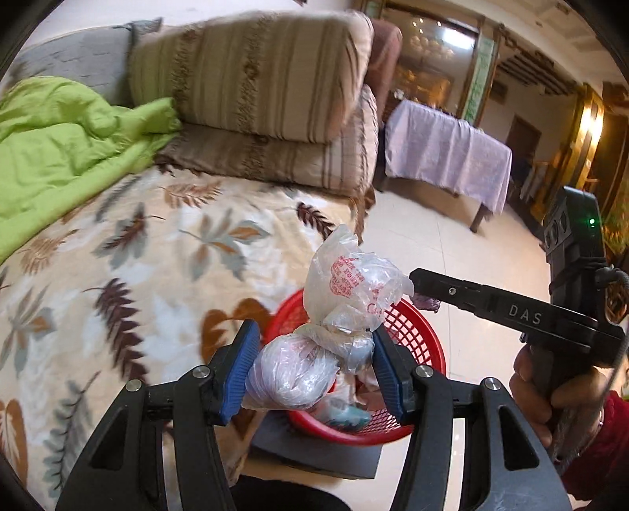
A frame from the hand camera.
**Locate a bed and estimate the distance from the camera (meters).**
(x=157, y=251), 0.30m

**Please tell me the depth of the spot at pixel (x=320, y=157) as seen from the camera. No need to be exact.**
0.49m

**Does this frame include the draped table? True or false?**
true

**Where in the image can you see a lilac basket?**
not visible

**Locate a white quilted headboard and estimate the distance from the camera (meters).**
not in the image

